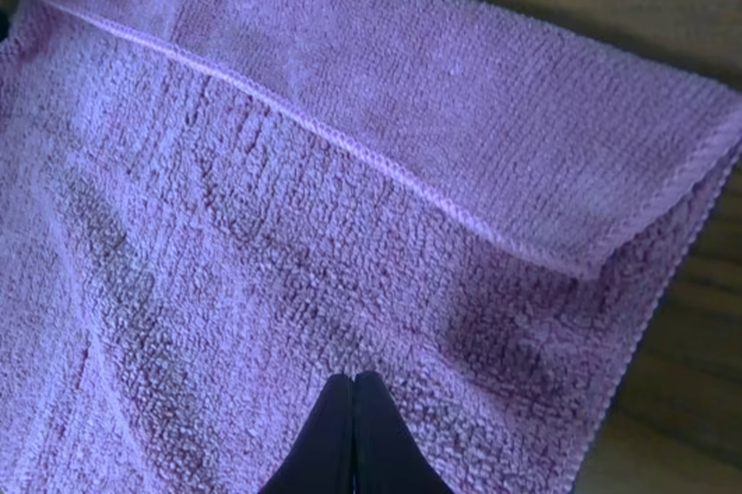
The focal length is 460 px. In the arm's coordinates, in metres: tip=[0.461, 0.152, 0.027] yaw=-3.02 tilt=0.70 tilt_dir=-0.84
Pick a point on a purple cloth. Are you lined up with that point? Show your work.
Purple cloth: pixel (285, 187)
Going straight down, the gripper lands at: (402, 381)
Error right in the image ≈ -0.040 m
Error up in the image ≈ 0.059 m
Image right, in the arm's axes = (cos(yaw), sin(yaw)) = (cos(-3.02), sin(-3.02)) = (-0.993, -0.121)
Image up, in the arm's axes = (-sin(yaw), cos(yaw)) = (0.121, -0.993)
Move = error right × image right + error up × image up = -0.040 × (-0.993, -0.121) + 0.059 × (0.121, -0.993) = (0.047, -0.054) m
Target = tip + move = (0.461, 0.152) + (0.047, -0.054) = (0.508, 0.098) m
Distance to move = √(0.047² + (-0.054)²) = 0.072 m
Lined up (within 0.02 m)? 0.072 ≥ 0.02, so no
